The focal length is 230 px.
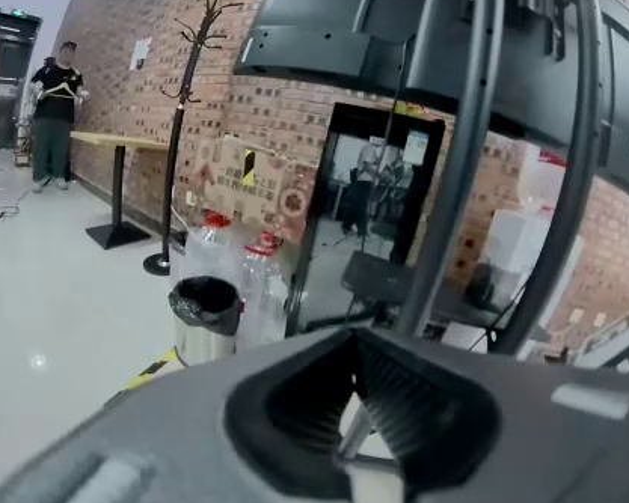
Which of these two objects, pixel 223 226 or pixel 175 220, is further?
pixel 175 220

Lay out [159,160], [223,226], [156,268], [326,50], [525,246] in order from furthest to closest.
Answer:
[159,160] > [156,268] > [223,226] > [525,246] > [326,50]

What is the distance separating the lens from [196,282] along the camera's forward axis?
2.688ft

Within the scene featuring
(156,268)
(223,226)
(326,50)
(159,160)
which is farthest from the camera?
(159,160)

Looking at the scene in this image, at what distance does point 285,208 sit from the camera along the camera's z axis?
0.787 meters

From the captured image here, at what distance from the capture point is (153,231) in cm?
164.5

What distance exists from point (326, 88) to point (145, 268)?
1.398m

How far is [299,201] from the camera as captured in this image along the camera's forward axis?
2.498 feet

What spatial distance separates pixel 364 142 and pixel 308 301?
0.596 m

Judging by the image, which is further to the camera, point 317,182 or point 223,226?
point 223,226

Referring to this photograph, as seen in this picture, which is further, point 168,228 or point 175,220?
point 175,220

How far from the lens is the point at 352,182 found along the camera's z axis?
27.17 inches

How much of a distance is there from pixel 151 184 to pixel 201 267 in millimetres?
1239

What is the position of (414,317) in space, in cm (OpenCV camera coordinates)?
(14.8, 10.3, 32.5)

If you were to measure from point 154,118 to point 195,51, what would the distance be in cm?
83.5

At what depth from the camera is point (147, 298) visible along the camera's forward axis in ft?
3.266

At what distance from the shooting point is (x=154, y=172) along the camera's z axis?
1551mm

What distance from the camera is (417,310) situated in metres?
0.321

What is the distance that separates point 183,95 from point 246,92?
1.162 ft

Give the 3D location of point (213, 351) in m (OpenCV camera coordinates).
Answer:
(-0.350, 0.350, 0.750)

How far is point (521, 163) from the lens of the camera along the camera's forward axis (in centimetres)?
74.6

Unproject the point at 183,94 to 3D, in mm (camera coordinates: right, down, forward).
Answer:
(-713, -797, 956)

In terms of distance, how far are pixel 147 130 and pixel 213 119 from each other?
789 mm
